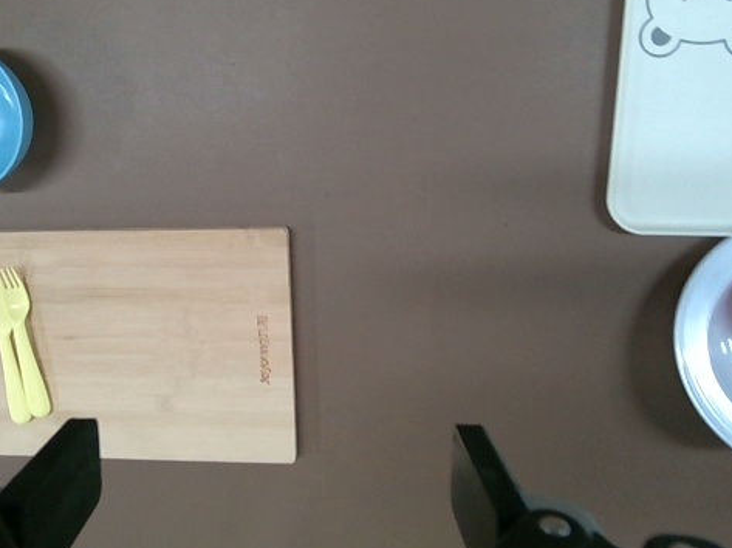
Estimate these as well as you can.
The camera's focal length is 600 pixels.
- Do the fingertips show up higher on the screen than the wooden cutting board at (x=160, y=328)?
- no
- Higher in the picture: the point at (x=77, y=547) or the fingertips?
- the fingertips
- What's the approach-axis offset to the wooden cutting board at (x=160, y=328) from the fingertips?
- about 41.4cm
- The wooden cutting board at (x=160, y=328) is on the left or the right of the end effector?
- left
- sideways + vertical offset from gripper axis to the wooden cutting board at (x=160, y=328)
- left by 14.0cm; down by 7.0cm
